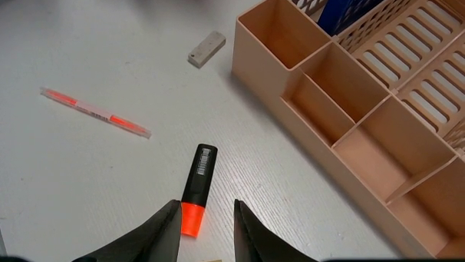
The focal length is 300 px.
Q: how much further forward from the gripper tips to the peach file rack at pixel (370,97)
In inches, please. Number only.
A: 6.9
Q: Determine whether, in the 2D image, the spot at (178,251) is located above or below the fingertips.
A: Below.
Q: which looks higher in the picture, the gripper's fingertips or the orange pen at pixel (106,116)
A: The orange pen at pixel (106,116).
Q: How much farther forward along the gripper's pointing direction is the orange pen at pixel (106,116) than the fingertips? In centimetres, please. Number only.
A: 20.2
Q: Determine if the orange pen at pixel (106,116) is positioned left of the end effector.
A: Yes.
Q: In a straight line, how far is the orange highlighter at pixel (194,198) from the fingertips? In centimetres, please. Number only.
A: 17.6
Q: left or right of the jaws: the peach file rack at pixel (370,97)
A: right
